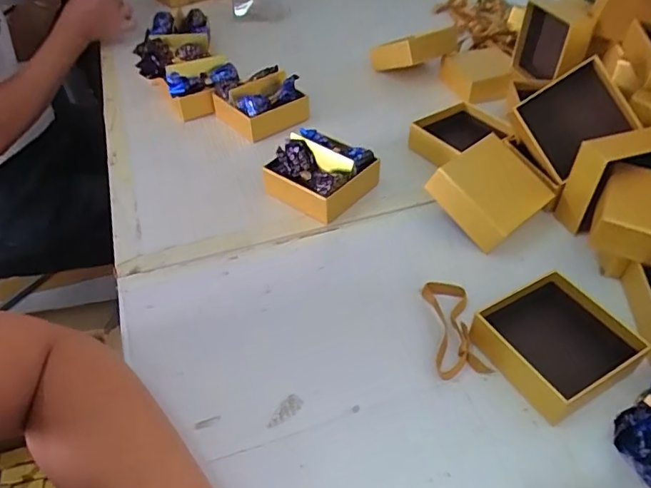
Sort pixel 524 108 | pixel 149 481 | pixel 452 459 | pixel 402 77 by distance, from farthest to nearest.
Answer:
1. pixel 402 77
2. pixel 524 108
3. pixel 452 459
4. pixel 149 481

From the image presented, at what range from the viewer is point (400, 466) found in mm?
331

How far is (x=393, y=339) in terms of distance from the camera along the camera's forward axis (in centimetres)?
40.3

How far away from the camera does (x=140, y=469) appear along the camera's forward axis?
0.281 meters

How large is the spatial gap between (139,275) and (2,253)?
51.3 cm

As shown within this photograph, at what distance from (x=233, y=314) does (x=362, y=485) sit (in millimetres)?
175

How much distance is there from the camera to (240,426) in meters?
0.356

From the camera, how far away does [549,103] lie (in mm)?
479

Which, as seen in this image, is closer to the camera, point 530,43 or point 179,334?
point 179,334

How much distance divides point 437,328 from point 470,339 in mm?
29

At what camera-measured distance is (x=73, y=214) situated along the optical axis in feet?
2.606

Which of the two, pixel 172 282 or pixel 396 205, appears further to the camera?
pixel 396 205

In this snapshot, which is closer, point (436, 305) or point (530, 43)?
point (436, 305)

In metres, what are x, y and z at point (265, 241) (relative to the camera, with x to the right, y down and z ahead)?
(-0.057, -0.002, 0.486)

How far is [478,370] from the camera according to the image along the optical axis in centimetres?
37.9

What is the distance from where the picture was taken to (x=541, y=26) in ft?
2.045

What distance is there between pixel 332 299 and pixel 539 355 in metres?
0.172

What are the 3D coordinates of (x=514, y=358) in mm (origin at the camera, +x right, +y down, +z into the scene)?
(139, 85, 377)

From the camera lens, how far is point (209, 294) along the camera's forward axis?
0.443 metres

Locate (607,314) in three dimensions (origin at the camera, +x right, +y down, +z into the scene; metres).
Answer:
(0.223, 0.056, 0.404)

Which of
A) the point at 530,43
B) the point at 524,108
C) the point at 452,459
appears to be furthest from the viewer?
the point at 530,43

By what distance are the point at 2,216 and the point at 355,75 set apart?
0.575m

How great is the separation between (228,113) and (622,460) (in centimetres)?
52.1
